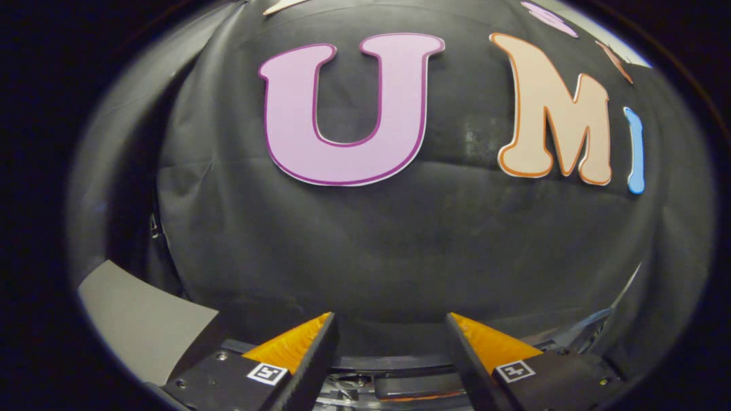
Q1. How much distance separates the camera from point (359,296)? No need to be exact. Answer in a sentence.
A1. From where the picture was taken, point (359,296) is about 40 centimetres away.

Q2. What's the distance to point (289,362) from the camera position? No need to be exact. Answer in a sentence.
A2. The estimated depth of point (289,362) from the camera is 8 centimetres.

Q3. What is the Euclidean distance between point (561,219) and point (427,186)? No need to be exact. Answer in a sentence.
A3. From point (561,219) to point (427,186) it is 26 centimetres.

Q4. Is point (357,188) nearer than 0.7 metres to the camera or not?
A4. yes

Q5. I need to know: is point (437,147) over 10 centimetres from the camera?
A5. yes

